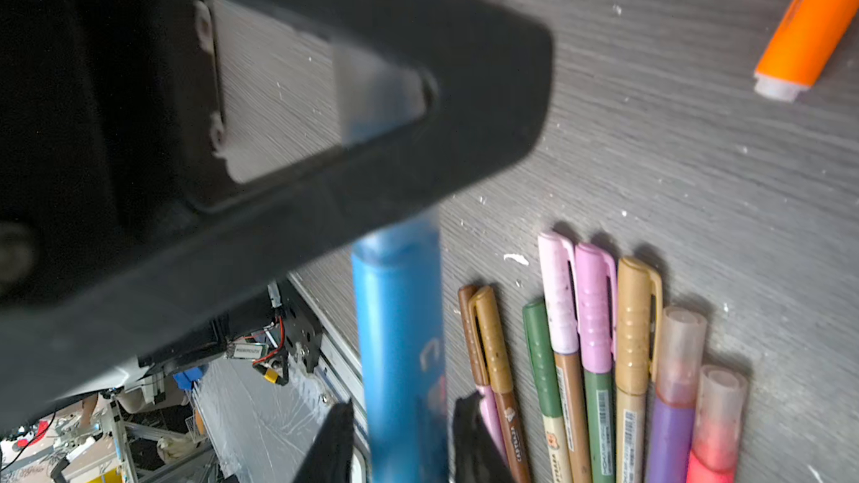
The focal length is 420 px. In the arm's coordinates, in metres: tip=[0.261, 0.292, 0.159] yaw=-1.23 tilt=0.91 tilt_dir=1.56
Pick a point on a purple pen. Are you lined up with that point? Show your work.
Purple pen: at (681, 337)
Going straight down, the gripper lands at: (641, 270)
Error right in the picture ≈ 0.017 m
Error up in the picture ≈ -0.021 m
Picture right, in the arm's axes = (cos(yaw), sin(yaw)) = (cos(-1.23), sin(-1.23)) = (0.334, -0.942)
Picture up, in the arm's axes = (-sin(yaw), cos(yaw)) = (0.942, 0.334)
Move = error right × picture right + error up × picture up = 0.017 × (0.334, -0.942) + (-0.021) × (0.942, 0.334) = (-0.014, -0.023) m
Target = tip + move = (0.261, 0.292) + (-0.014, -0.023) = (0.247, 0.269) m
Distance to move = √((-0.014)² + (-0.023)²) = 0.027 m
Lined up (within 0.02 m)? 0.027 ≥ 0.02, so no
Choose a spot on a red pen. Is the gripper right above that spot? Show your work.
Red pen: at (723, 386)
Going straight down, the gripper lands at: (641, 270)
Error right in the picture ≈ 0.033 m
Error up in the picture ≈ -0.034 m
Picture right, in the arm's axes = (cos(yaw), sin(yaw)) = (cos(-1.23), sin(-1.23)) = (0.334, -0.942)
Picture up, in the arm's axes = (-sin(yaw), cos(yaw)) = (0.942, 0.334)
Move = error right × picture right + error up × picture up = 0.033 × (0.334, -0.942) + (-0.034) × (0.942, 0.334) = (-0.021, -0.042) m
Target = tip + move = (0.261, 0.292) + (-0.021, -0.042) = (0.240, 0.250) m
Distance to move = √((-0.021)² + (-0.042)²) = 0.047 m
Lined up (within 0.02 m)? 0.047 ≥ 0.02, so no
